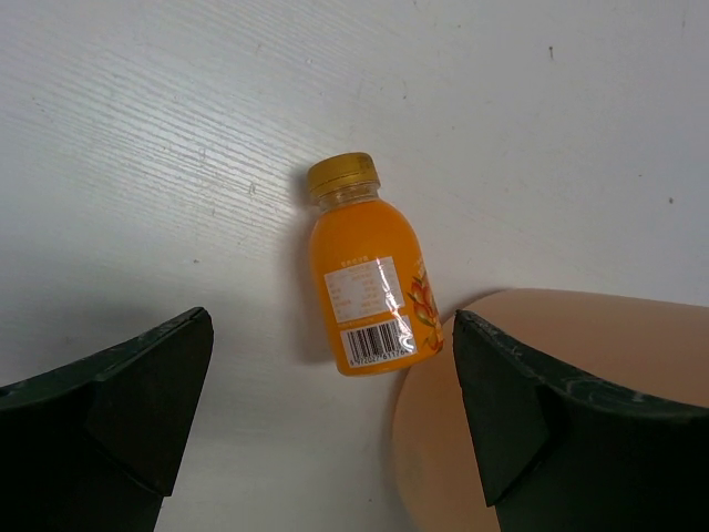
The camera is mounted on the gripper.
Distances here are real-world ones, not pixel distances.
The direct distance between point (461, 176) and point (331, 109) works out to 10.6 cm.
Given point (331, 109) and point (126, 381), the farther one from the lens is point (331, 109).
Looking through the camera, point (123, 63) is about 21.7 cm away.
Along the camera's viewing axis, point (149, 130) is 22.5 cm out.
